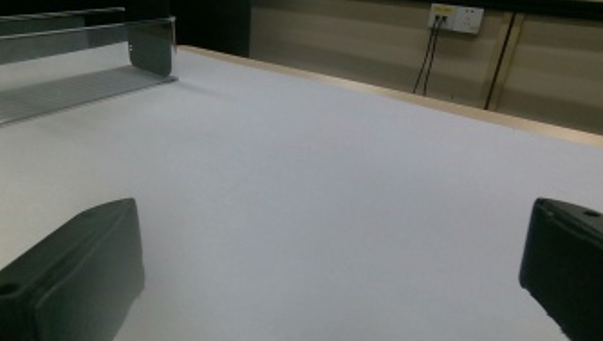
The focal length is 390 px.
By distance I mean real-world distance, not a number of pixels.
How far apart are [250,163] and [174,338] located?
0.16 metres

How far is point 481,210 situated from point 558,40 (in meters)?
1.31

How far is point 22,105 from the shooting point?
1.152 ft

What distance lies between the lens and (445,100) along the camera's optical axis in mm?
1524

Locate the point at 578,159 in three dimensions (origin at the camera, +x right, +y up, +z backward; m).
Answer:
(0.235, 0.009, -0.335)

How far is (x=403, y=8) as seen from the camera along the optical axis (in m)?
1.46

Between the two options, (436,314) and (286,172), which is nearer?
(436,314)

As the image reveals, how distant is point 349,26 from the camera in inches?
62.53

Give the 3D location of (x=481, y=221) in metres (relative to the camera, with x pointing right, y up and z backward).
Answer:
(0.115, -0.032, -0.251)

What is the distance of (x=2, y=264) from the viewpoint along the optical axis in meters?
0.20

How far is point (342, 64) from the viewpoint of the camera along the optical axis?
1676 mm

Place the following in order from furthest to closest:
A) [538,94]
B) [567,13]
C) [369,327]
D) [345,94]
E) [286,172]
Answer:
[538,94] > [567,13] > [345,94] > [286,172] > [369,327]

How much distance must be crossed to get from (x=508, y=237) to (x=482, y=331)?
0.269 ft

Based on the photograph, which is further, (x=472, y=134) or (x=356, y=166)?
(x=472, y=134)

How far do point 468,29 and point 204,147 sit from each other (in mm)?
1312

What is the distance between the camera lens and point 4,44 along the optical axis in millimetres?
322

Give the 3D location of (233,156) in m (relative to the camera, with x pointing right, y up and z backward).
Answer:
(-0.055, 0.011, -0.317)

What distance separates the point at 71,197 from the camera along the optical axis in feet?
0.83

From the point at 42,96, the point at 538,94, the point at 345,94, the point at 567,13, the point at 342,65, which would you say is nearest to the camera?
the point at 42,96

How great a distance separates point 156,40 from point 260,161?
8.87 inches

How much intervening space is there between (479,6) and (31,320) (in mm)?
1537

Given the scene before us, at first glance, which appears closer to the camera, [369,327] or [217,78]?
[369,327]

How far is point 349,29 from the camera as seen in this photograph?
159.5cm
